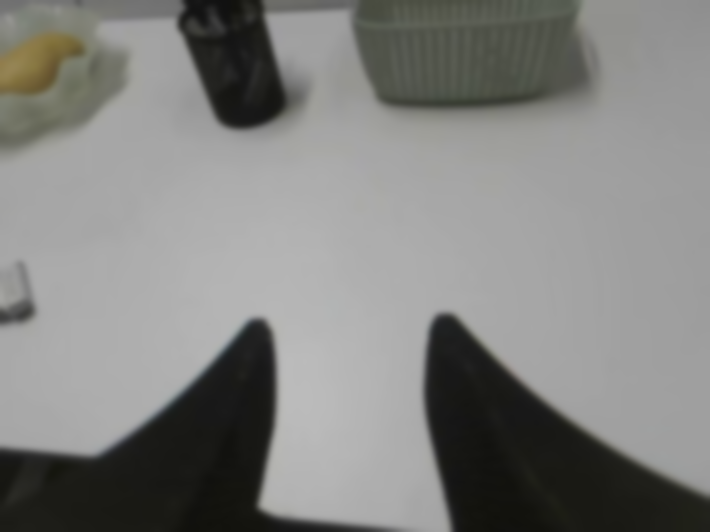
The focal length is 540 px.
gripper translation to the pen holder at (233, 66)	97 mm left, 17 mm up and 410 mm forward
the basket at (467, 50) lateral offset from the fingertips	104 mm right
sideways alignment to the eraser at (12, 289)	261 mm left
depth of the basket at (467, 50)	457 mm
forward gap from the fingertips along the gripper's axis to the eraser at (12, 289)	285 mm
